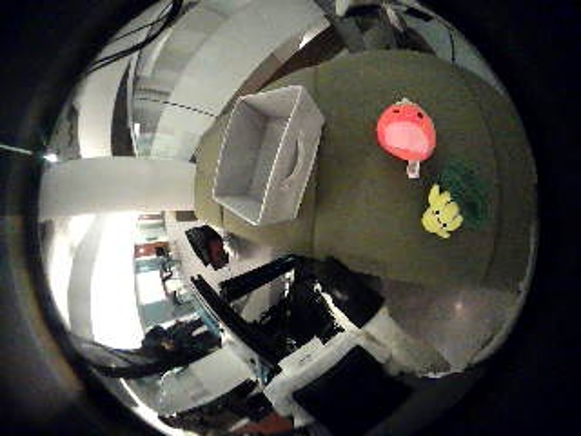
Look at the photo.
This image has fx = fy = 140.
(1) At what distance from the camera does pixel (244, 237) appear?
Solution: about 62.5 centimeters
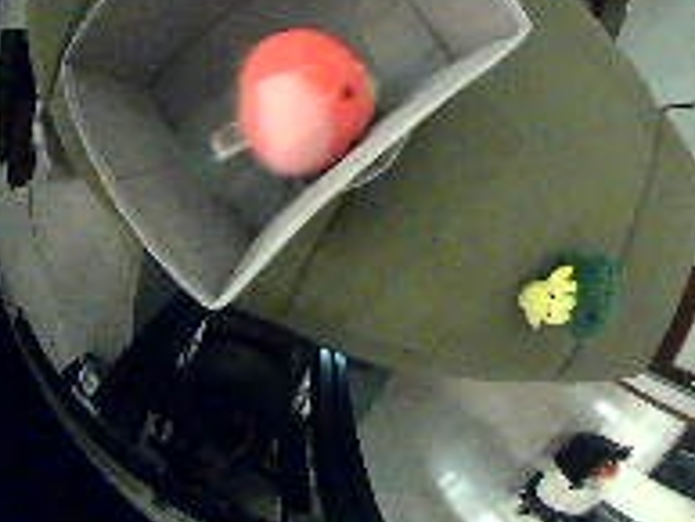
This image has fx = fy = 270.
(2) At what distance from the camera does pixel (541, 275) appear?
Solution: about 38.5 centimeters
